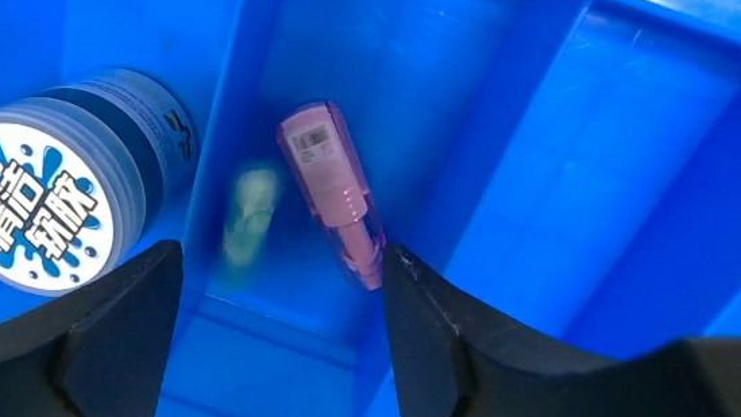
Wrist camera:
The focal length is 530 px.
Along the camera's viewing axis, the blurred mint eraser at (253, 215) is 22 centimetres out.
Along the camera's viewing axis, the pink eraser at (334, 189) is 21 centimetres out.
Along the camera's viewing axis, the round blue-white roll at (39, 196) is 16 centimetres out.
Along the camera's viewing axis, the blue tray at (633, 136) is 20 centimetres out.
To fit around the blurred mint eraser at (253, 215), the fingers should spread 2 centimetres.
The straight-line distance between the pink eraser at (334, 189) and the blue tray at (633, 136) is 11 centimetres.
